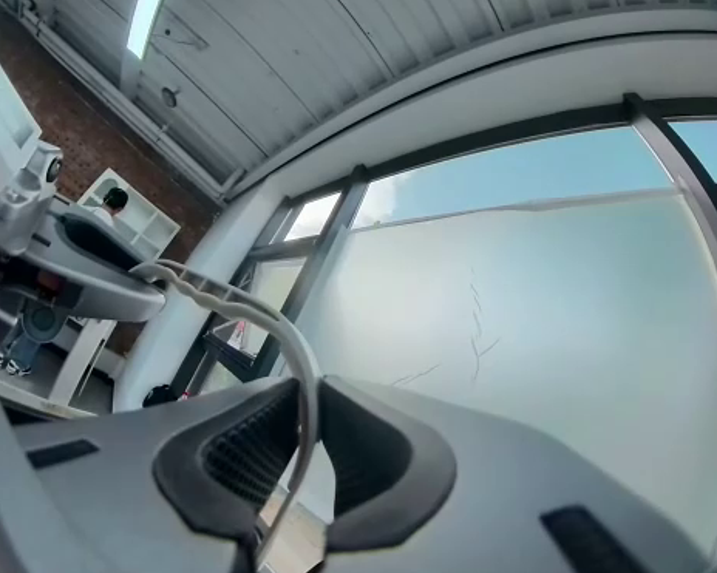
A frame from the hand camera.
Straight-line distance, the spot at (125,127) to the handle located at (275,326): 3.30 m.
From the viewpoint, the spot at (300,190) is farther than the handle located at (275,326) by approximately 1.87 m.
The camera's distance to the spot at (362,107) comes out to 1.24 m.
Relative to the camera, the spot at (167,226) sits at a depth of 1.88 m.
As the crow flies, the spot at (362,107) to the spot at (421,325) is 1.33 m.
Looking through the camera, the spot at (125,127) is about 1.43 m away.
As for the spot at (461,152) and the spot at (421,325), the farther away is the spot at (461,152).
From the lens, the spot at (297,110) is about 1.53 m away.
